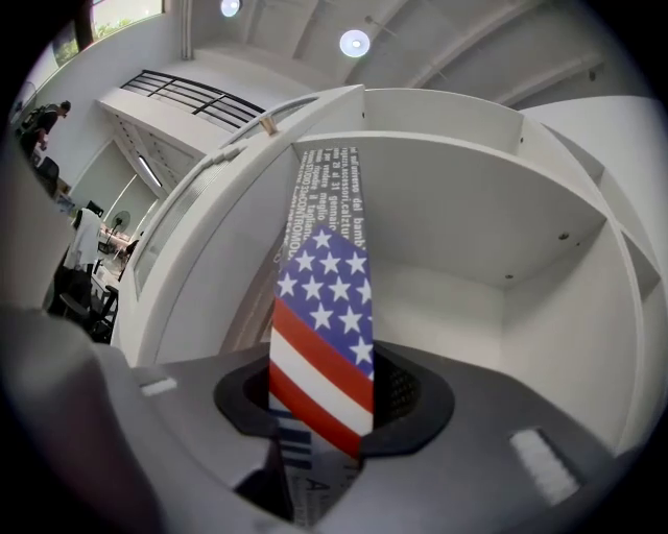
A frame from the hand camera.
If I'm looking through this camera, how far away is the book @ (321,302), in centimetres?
roughly 6.2 centimetres
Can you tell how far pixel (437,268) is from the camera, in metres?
roughly 0.283 metres
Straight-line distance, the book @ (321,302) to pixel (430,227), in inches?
roughly 8.4 inches
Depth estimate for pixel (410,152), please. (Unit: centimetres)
roughly 12.8 centimetres
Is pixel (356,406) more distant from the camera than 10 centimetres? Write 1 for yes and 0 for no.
0
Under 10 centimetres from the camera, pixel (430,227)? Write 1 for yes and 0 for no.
0
